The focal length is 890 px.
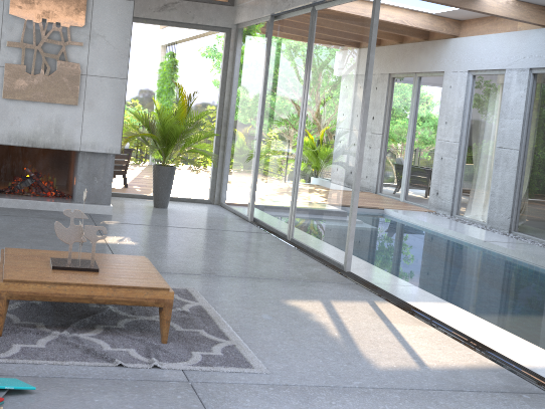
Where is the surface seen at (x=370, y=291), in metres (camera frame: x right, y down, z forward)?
(0.85, 0.76, 7.93)

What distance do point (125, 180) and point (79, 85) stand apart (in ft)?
8.84

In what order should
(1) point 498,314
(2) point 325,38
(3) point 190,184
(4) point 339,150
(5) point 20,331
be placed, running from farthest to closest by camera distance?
(3) point 190,184, (2) point 325,38, (4) point 339,150, (1) point 498,314, (5) point 20,331

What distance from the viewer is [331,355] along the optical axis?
5669 mm

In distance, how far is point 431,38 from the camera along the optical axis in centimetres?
1684

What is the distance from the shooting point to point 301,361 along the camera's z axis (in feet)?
17.9

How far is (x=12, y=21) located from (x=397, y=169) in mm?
9361

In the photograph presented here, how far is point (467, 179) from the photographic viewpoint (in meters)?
15.2

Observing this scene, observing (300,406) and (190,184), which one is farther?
(190,184)

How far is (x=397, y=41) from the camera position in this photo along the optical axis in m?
18.0

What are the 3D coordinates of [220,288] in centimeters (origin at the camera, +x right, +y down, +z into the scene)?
(-43, 69, 731)

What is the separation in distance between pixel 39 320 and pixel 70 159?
6983mm

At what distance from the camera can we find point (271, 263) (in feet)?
28.9

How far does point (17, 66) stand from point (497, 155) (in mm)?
7593

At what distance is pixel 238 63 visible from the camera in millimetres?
13093

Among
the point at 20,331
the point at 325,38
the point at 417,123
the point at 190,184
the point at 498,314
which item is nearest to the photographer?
the point at 20,331

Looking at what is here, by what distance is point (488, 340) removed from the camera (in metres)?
6.61

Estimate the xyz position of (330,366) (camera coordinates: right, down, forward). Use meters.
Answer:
(0.34, 0.97, 5.42)

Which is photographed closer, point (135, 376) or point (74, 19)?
point (135, 376)

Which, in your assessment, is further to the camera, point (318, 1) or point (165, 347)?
point (318, 1)

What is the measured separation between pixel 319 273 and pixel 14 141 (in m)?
4.38

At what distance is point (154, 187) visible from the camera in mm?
12326

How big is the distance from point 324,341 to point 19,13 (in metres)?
6.41
